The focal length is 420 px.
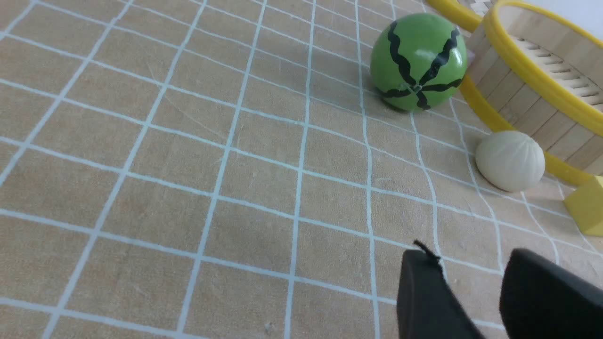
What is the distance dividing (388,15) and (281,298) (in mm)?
383

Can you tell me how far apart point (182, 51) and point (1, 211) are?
0.530ft

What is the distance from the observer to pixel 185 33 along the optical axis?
12.37 inches

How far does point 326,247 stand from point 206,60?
0.162 meters

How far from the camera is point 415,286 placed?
0.096 m

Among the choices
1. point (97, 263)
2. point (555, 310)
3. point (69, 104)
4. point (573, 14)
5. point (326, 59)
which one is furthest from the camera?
point (573, 14)

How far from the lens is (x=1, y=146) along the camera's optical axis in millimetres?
202

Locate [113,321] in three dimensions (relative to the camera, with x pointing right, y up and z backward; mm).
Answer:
(-76, -59, -172)

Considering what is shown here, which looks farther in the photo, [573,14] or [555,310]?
[573,14]

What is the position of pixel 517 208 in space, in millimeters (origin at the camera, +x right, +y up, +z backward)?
(165, -26, -329)

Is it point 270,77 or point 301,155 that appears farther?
point 270,77

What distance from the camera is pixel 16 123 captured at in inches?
8.41

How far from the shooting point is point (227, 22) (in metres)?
0.345

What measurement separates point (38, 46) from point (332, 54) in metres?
0.224

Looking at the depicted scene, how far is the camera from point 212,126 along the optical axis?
26.3 cm

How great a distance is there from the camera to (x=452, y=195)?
30.8 centimetres

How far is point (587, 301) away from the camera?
0.091 m

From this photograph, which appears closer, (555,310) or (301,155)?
(555,310)

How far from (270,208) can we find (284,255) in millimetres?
30

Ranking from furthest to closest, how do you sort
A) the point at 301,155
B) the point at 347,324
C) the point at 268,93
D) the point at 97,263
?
the point at 268,93
the point at 301,155
the point at 347,324
the point at 97,263

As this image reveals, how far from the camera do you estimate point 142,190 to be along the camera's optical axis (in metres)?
0.216

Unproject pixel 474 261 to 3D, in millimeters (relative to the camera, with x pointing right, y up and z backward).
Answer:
(109, -55, -271)

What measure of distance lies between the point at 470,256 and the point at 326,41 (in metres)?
0.227
